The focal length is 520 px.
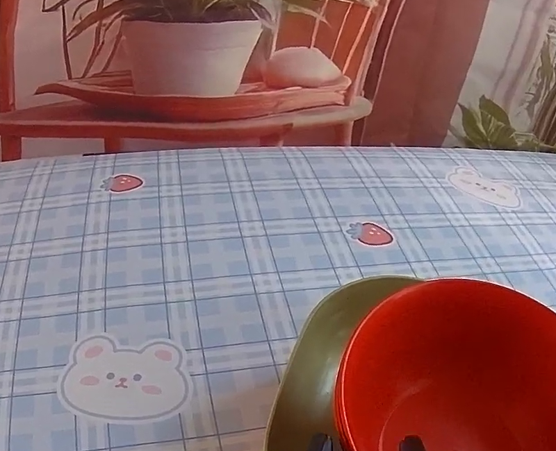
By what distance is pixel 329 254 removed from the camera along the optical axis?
31.3 centimetres

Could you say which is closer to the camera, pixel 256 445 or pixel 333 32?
pixel 256 445

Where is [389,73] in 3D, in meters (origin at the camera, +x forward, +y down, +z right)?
(0.557, -0.171, 0.117)

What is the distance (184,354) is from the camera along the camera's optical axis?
243mm

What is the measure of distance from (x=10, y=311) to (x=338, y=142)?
1.414 ft

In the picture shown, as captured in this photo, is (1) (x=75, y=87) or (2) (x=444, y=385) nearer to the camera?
(2) (x=444, y=385)

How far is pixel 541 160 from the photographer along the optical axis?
1.522 ft

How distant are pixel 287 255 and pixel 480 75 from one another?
0.404 meters

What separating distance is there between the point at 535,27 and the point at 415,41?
0.503 feet

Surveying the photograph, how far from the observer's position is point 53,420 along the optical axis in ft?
0.674

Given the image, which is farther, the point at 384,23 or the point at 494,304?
the point at 384,23

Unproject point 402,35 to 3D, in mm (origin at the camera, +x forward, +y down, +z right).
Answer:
(525, -208, 124)

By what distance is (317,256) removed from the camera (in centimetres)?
31.2

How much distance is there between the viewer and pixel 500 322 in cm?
18.9

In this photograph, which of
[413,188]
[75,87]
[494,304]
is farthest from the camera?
[75,87]

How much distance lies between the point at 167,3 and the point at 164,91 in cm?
9.2

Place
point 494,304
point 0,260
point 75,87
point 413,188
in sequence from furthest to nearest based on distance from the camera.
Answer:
point 75,87, point 413,188, point 0,260, point 494,304

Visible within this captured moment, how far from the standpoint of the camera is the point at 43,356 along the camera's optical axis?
0.233 m

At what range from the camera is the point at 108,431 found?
20.5 cm

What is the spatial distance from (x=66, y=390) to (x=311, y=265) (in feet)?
0.507

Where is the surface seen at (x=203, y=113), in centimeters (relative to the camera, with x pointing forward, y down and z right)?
(52.7, -11.6, -7.7)

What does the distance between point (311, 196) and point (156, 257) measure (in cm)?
11.8

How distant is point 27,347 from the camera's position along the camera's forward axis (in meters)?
0.236
